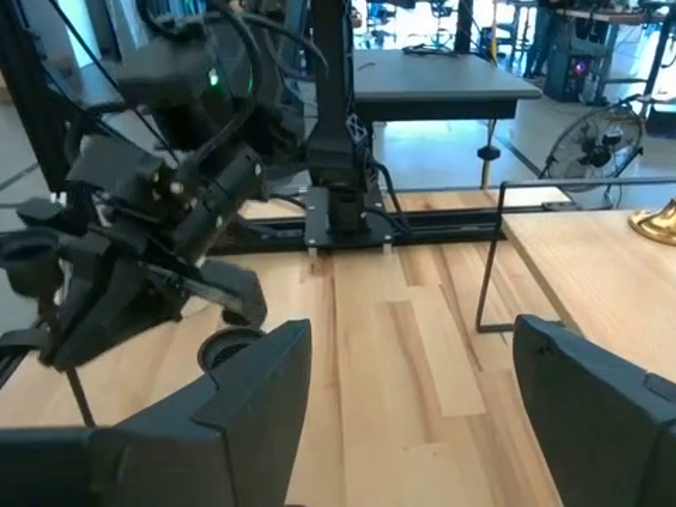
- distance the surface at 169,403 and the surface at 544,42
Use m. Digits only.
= 5.411
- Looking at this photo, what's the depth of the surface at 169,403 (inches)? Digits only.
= 2.6
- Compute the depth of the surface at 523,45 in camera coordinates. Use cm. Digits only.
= 472.3
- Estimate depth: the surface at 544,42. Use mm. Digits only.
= 4522
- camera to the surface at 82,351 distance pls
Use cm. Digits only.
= 28.8
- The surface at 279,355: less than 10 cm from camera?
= Yep
